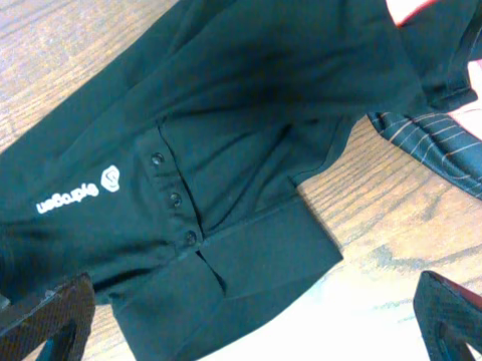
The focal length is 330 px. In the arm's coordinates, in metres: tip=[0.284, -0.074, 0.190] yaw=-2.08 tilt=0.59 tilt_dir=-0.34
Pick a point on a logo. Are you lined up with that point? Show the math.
Logo: pixel (110, 173)
Spot straight below the gripper: (278, 252)
Offset right in the picture ≈ -0.162 m
Offset up in the picture ≈ 0.072 m
Picture right, in the arm's axes = (cos(yaw), sin(yaw)) = (cos(-2.08), sin(-2.08)) = (-0.487, -0.873)
Picture up, in the arm's axes = (-sin(yaw), cos(yaw)) = (0.873, -0.487)
Move = offset right × picture right + offset up × picture up = -0.162 × (-0.487, -0.873) + 0.072 × (0.873, -0.487) = (0.142, 0.106) m
Goal = tip + move = (0.284, -0.074) + (0.142, 0.106) = (0.426, 0.032) m
Distance to move = √(0.142² + 0.106²) = 0.177 m
Lined up (within 0.02 m)? 0.177 ≥ 0.02, so no
